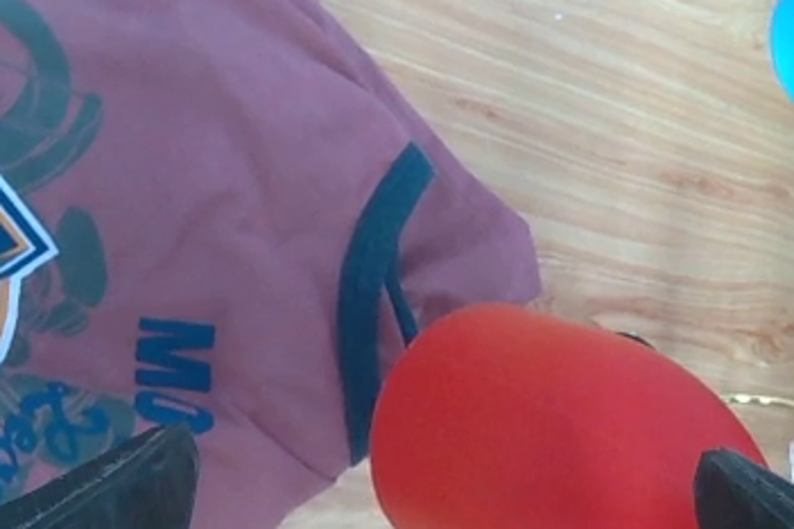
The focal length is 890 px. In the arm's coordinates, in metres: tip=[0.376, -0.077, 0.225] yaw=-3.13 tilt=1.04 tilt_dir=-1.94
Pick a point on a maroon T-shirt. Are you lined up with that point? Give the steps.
Maroon T-shirt: at (96, 191)
Where the gripper would land if lowered straight down: (166, 416)
Error right in the picture ≈ -0.026 m
Error up in the picture ≈ 0.075 m
Picture right, in the arm's axes = (cos(yaw), sin(yaw)) = (cos(-3.13), sin(-3.13)) = (-1.000, -0.012)
Picture up, in the arm's axes = (-sin(yaw), cos(yaw)) = (0.012, -1.000)
Move = error right * picture right + error up * picture up = -0.026 * (-1.000, -0.012) + 0.075 * (0.012, -1.000) = (0.027, -0.075) m
Goal = tip + move = (0.376, -0.077) + (0.027, -0.075) = (0.403, -0.152) m
Distance to move = sqrt(0.027^2 + (-0.075)^2) = 0.080 m
Lined up (within 0.02 m)? 0.080 >= 0.02, so no
